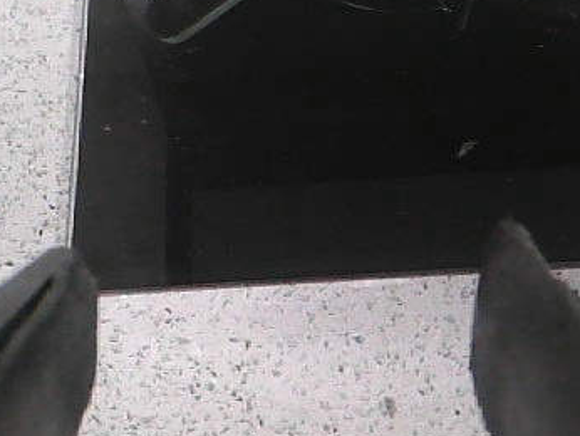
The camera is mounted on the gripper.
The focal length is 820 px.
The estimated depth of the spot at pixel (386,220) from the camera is 11.8 inches.
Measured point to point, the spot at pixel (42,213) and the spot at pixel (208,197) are 2.4 inches apart.
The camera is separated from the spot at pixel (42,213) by 12.1 inches.
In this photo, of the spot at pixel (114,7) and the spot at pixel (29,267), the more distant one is the spot at pixel (114,7).
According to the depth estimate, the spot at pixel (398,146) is 12.1 inches from the camera.
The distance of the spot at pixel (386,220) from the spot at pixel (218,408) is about 3.4 inches.
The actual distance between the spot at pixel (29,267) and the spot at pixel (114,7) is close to 9.9 inches.
